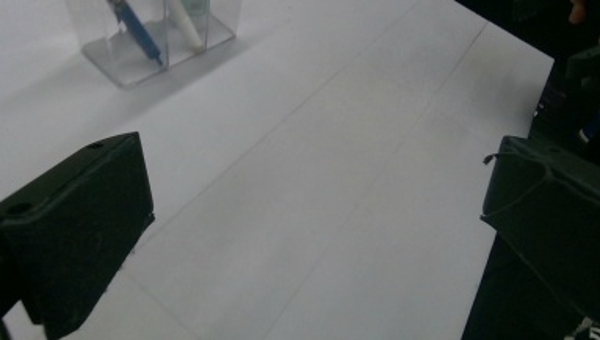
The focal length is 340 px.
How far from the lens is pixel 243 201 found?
242 mm

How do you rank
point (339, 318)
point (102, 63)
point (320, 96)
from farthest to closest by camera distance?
point (320, 96)
point (102, 63)
point (339, 318)

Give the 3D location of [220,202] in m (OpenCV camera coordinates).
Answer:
(-0.056, 0.023, 0.236)

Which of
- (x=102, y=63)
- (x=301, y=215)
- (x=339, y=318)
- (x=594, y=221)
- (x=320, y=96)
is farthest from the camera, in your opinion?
(x=320, y=96)

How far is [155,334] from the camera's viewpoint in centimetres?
18.3

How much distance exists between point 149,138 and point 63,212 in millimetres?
203

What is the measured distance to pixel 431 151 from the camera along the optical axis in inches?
12.73

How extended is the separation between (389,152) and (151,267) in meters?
0.213

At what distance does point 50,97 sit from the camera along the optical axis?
244 mm

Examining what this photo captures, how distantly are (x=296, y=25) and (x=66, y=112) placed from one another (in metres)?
0.240

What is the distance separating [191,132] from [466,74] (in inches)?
13.12

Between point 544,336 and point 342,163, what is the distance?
7.61 inches

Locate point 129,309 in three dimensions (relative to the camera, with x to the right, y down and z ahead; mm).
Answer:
(-96, 78, 186)

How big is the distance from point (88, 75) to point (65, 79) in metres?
0.016

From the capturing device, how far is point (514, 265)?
0.904ft

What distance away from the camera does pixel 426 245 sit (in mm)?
265

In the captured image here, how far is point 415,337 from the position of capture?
22.2cm

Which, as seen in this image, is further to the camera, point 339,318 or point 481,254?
point 481,254

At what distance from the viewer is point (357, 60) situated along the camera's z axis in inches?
14.55

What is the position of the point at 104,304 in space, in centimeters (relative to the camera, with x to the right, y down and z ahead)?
(-10.9, 7.5, 18.5)

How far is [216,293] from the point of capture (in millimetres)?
204

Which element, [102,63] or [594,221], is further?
[102,63]
